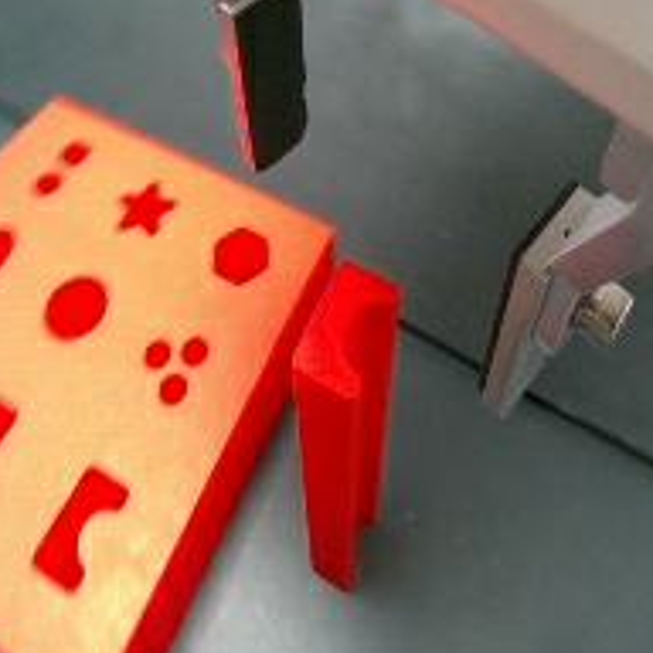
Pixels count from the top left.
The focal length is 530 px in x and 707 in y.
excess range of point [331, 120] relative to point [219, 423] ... 8.5 cm
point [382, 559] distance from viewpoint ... 28.8 cm
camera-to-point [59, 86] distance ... 43.8 cm
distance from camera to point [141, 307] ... 30.6 cm
